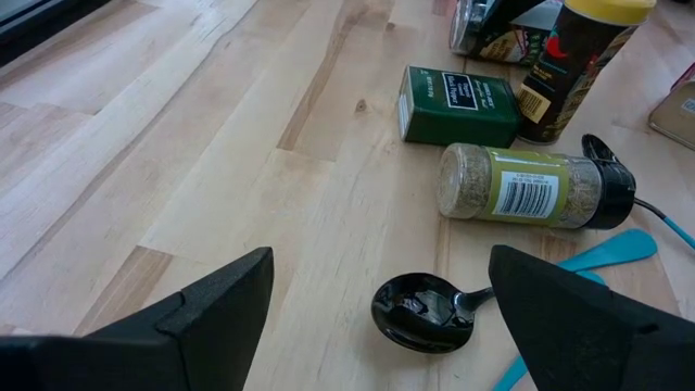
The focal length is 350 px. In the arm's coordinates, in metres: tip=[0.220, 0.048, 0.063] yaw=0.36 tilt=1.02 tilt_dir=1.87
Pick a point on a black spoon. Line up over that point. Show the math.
Black spoon: at (418, 313)
Going straight down, the gripper lands at: (356, 338)
Gap right in the picture ≈ 0.025 m
Gap up in the picture ≈ 0.004 m
Picture right, in the arm's axes = (cos(yaw), sin(yaw)) = (cos(0.36), sin(0.36)) = (0.936, 0.352)
Picture up, in the arm's axes = (-sin(yaw), cos(yaw)) = (-0.352, 0.936)
Move = gap right * picture right + gap up * picture up = 0.025 * (0.936, 0.352) + 0.004 * (-0.352, 0.936) = (0.022, 0.013) m
Target = tip + move = (0.220, 0.048) + (0.022, 0.013) = (0.242, 0.061) m
Distance to move = sqrt(0.022^2 + 0.013^2) = 0.026 m
Lined up to begin with (within 0.02 m)? 0.026 >= 0.02, so no
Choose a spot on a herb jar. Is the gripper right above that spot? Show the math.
Herb jar: at (521, 188)
Going straight down, the gripper lands at: (356, 338)
Gap right in the picture ≈ 0.089 m
Gap up in the picture ≈ 0.071 m
Picture right, in the arm's axes = (cos(yaw), sin(yaw)) = (cos(0.36), sin(0.36)) = (0.936, 0.352)
Picture up, in the arm's axes = (-sin(yaw), cos(yaw)) = (-0.352, 0.936)
Move = gap right * picture right + gap up * picture up = 0.089 * (0.936, 0.352) + 0.071 * (-0.352, 0.936) = (0.058, 0.098) m
Target = tip + move = (0.220, 0.048) + (0.058, 0.098) = (0.278, 0.146) m
Distance to move = sqrt(0.058^2 + 0.098^2) = 0.114 m
Lined up (within 0.02 m)? 0.114 >= 0.02, so no
